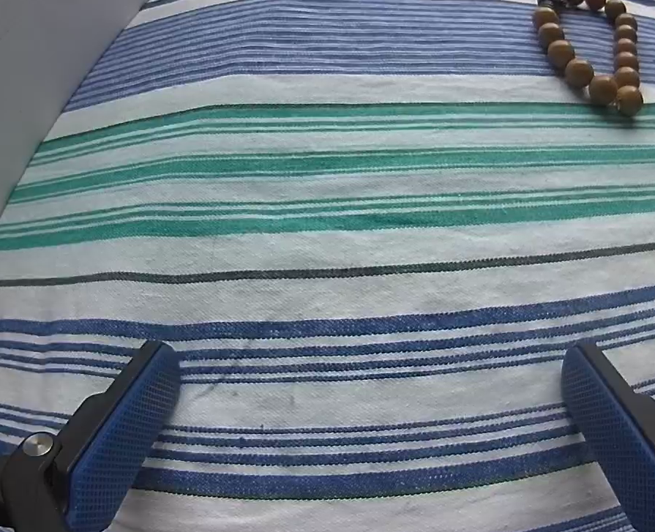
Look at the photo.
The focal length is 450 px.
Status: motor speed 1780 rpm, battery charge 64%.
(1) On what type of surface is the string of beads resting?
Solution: A striped fabric surface
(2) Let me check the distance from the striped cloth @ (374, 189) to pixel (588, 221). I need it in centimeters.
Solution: 7 cm.
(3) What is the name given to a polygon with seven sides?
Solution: A heptagon
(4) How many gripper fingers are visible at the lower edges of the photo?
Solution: There are two gripper fingers visible.
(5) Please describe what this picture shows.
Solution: The picture shows a white cloth with blue, green and dark stripes, a string of brown round beads at the upper right, and two blue-padded gripper fingers at the lower edges.
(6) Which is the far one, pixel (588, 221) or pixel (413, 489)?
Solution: Pixel (588, 221).
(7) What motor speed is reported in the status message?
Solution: 1780 rpm
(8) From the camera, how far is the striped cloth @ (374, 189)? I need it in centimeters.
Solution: 13 cm.
